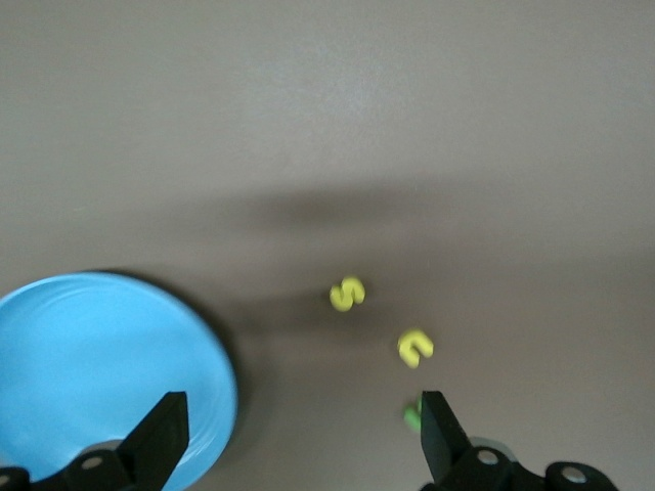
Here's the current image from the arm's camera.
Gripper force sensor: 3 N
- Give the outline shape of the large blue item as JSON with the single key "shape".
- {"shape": "round"}
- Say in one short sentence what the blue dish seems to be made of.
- It seems to be made of plastic.
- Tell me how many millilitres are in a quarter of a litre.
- 250 millilitres
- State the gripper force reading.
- 3 N
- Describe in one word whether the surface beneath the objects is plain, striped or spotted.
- Plain
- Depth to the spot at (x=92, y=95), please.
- approximately 26.9cm
